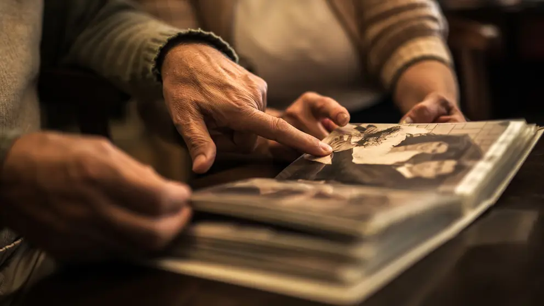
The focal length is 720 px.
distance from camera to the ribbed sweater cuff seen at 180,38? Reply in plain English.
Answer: The ribbed sweater cuff seen at 180,38 sits 73.0 centimetres from the camera.
